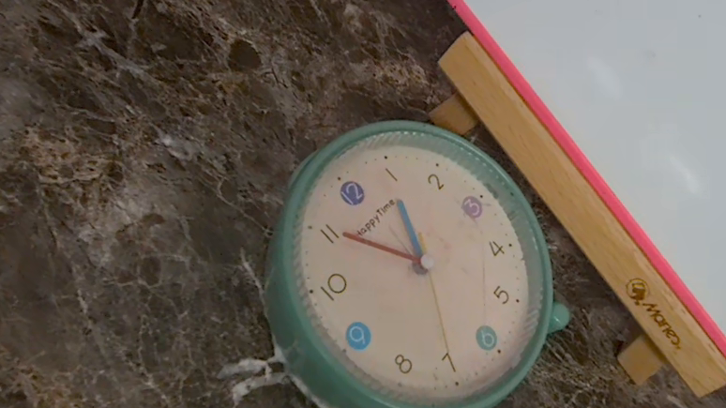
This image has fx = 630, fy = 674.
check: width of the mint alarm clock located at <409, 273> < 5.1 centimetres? Nope
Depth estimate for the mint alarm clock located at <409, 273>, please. Close to 26.5 centimetres.
